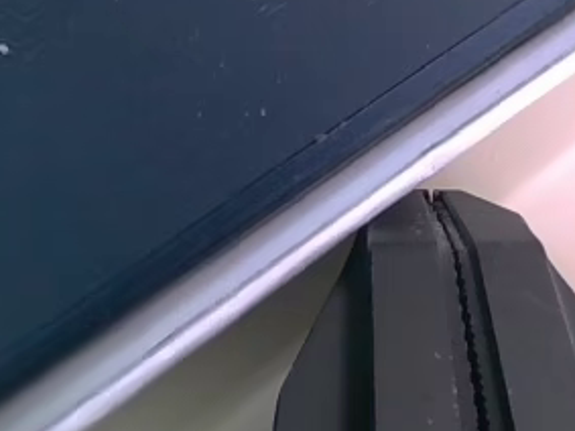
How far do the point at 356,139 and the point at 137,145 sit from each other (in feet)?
0.07

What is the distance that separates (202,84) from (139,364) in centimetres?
2.7

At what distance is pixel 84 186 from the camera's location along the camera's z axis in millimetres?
74

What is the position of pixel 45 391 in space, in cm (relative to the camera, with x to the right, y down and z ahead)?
(-2.2, 1.6, 7.6)

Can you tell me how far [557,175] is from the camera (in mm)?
109

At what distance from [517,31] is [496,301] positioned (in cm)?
3.1

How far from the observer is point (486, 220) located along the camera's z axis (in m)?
0.08

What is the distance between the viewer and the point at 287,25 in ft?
0.26

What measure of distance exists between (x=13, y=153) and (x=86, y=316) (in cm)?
1.6

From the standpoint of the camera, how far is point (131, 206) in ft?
0.25

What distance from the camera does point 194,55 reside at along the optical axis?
77mm

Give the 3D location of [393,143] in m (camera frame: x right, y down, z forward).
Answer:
(0.011, -0.008, 0.083)

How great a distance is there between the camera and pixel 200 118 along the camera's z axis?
0.251 feet

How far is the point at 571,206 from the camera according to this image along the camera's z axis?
0.11 meters

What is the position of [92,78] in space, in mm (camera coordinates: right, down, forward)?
(-18, -13, 75)

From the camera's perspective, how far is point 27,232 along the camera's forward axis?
74mm
